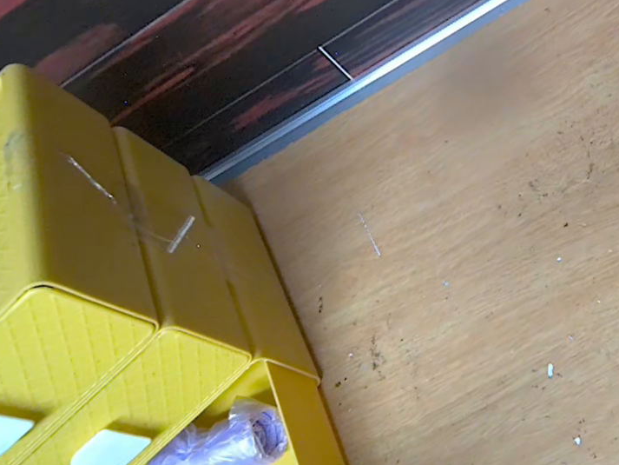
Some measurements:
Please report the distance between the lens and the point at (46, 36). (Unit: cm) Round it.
57

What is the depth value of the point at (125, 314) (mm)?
366

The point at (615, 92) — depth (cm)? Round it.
41

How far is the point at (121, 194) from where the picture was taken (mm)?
435

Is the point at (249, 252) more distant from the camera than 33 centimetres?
Yes

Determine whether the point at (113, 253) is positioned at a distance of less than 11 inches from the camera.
No

